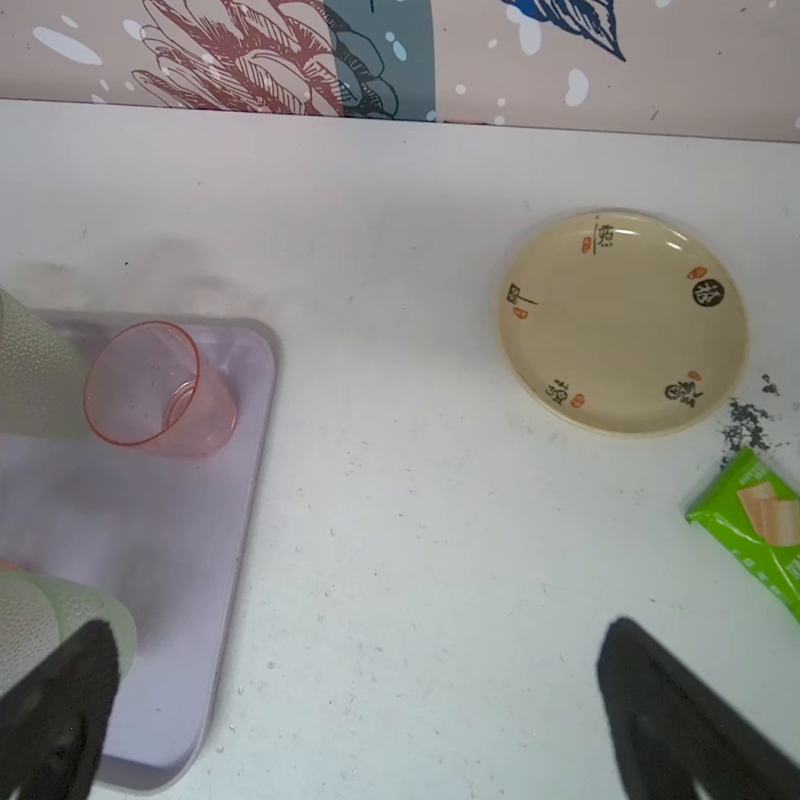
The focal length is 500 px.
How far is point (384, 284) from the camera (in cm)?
38.4
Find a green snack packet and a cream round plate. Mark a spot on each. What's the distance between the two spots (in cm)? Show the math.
Green snack packet: pixel (760, 521), depth ≈ 26.8 cm
Cream round plate: pixel (622, 317), depth ≈ 33.8 cm
Difference in the image plane ≈ 11.4 cm
Depth difference = 33.8 - 26.8 = 7.0 cm
Total distance = √(difference in the image plane² + depth difference²) = √(11.4² + 7.0²) = 13.4 cm
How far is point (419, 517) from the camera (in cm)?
31.6
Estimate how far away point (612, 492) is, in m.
0.302
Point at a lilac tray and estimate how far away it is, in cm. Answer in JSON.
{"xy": [126, 521], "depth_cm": 34.6}
